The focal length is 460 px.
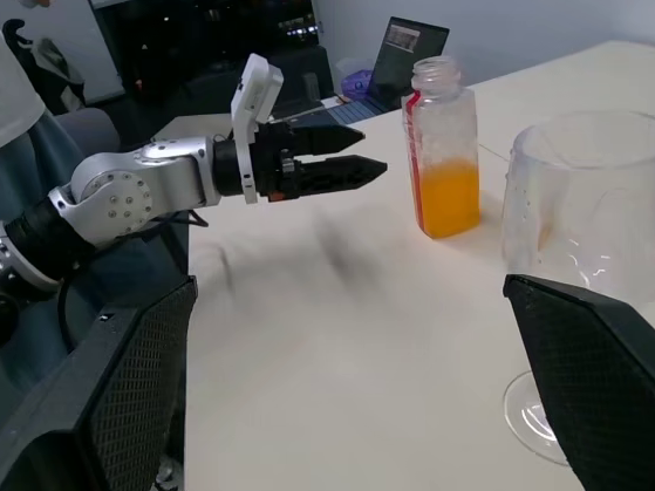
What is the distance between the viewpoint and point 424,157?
1.293 feet

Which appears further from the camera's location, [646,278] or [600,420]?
[646,278]

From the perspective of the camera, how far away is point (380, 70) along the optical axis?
4.045 feet

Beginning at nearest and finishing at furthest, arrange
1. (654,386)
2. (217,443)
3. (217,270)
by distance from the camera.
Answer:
(654,386) < (217,443) < (217,270)

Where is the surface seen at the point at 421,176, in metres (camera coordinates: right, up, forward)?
(0.082, 0.060, 0.409)

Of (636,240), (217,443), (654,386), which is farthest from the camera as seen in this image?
(217,443)

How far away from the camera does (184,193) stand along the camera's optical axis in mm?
366

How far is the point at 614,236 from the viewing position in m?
0.175

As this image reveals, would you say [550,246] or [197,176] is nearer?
[550,246]

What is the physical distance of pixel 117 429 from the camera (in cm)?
6.2

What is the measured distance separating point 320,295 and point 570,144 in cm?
24.2

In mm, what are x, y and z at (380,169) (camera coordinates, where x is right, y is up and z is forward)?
(44, 64, 391)

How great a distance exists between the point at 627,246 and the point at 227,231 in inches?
16.30

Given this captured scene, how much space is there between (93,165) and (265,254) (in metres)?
0.187

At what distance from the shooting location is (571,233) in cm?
18.0

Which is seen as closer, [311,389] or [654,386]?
[654,386]

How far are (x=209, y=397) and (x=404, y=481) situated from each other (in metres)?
0.148

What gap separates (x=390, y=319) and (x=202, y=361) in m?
0.150

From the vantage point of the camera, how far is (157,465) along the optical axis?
2.94 inches

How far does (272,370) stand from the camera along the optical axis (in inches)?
13.28

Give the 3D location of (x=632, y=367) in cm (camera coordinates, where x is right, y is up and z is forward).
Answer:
(4.2, -1.7, 6.6)

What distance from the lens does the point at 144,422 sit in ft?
0.231

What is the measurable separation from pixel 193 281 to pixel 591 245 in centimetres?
15.2
